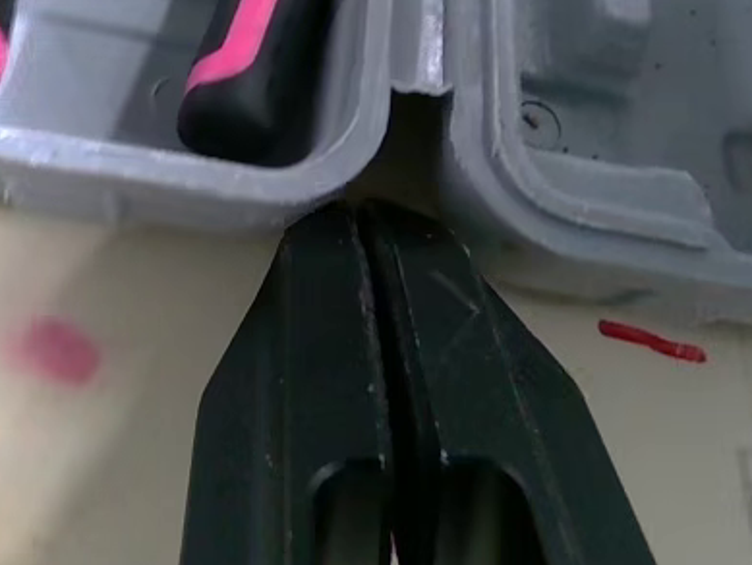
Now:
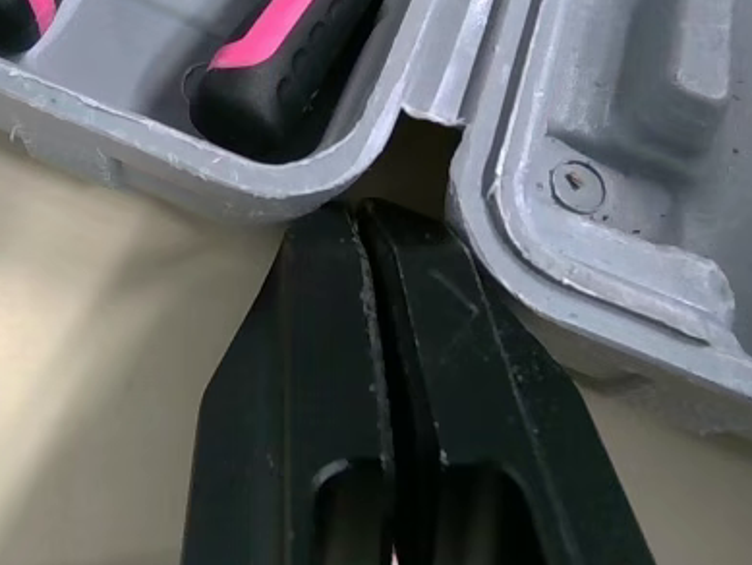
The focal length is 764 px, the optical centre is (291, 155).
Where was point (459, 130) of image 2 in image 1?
[448, 96]
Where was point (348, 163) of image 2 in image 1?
[360, 151]
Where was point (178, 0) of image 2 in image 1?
[122, 17]
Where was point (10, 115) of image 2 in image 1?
[3, 176]
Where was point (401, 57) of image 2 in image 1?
[376, 39]
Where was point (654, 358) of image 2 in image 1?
[661, 269]
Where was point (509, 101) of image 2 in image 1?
[484, 62]
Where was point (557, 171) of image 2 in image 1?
[520, 114]
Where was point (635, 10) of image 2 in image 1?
out of view
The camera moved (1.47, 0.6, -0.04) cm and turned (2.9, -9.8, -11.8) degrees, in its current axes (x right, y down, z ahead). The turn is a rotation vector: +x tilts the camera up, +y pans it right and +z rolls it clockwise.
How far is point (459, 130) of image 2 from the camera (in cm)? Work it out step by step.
Same point in image 1: (448, 96)
Lens distortion: small
With the camera's turn undone = (448, 96) rotated by (-2.9, 9.8, 11.8) degrees = (595, 181)
Disparity in x = 595 - 459 = 136 px
Pixels from centre = 595 - 291 = 304 px
Depth = (focal length * move right - pixels from centre * move ahead) / disparity = (764 * 1.47 - 304 * (-0.04)) / 136 = (1123.08 - (-12.16)) / 136 = 1135.24 / 136 = 8.3 cm
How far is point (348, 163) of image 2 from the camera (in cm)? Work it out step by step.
Same point in image 1: (360, 151)
Lens distortion: small
With the camera's turn undone = (360, 151) rotated by (-2.9, 9.8, 11.8) degrees = (490, 218)
Disparity in x = 490 - 348 = 142 px
Pixels from centre = 490 - 291 = 199 px
Depth = (focal length * move right - pixels from centre * move ahead) / disparity = (764 * 1.47 - 199 * (-0.04)) / 142 = (1123.08 - (-7.96)) / 142 = 1131.04 / 142 = 8.0 cm
